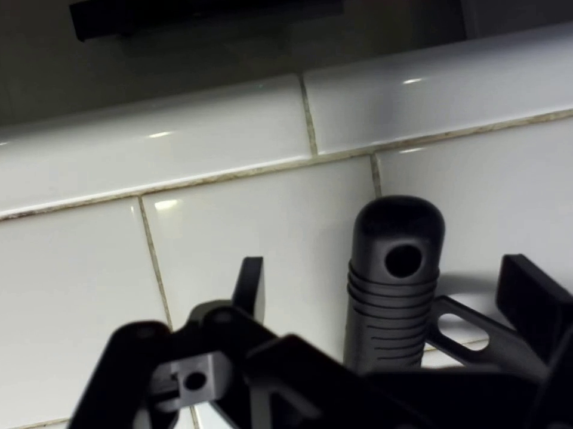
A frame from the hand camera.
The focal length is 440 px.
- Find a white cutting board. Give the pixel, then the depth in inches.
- I don't see any white cutting board in this image.
- I need the actual distance from point (66, 143) to the white-tiled counter @ (298, 256), not the on-screen one. Answer in inches.
- Best guess: 4.7 inches.
